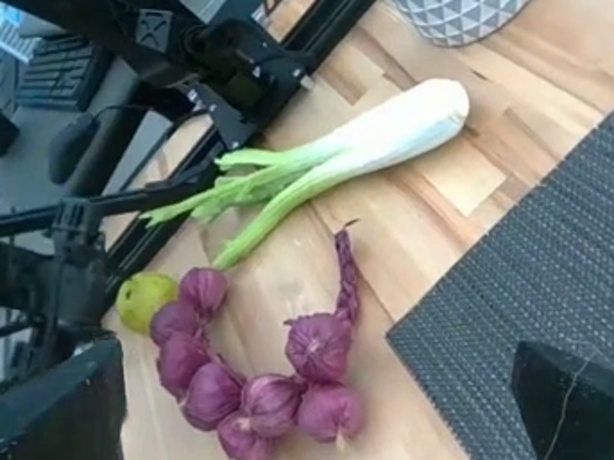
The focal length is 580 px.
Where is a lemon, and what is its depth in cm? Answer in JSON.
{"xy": [147, 289], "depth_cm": 62.1}
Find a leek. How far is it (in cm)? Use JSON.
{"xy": [414, 122], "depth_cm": 46.5}
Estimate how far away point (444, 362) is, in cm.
40.5
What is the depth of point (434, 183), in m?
0.48
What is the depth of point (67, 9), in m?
0.54
